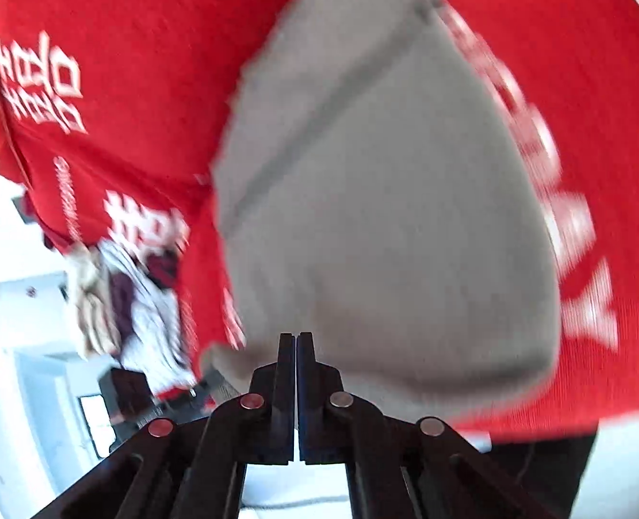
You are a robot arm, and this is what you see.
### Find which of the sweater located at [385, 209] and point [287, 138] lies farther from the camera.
point [287, 138]

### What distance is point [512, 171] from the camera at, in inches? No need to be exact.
approximately 4 inches

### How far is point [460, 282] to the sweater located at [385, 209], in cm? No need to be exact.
approximately 6 centimeters

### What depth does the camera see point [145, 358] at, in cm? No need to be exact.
approximately 81 centimeters

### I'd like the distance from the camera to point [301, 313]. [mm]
approximately 257 millimeters

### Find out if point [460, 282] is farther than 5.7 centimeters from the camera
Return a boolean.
true

